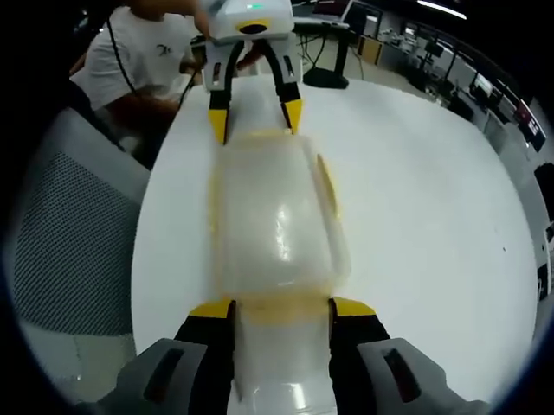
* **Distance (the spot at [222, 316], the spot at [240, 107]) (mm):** 287
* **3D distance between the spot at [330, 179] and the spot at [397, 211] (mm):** 86
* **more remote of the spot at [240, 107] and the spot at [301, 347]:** spot at [240, 107]
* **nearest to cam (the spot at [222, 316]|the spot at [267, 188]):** spot at [222, 316]
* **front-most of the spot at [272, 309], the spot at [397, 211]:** spot at [272, 309]
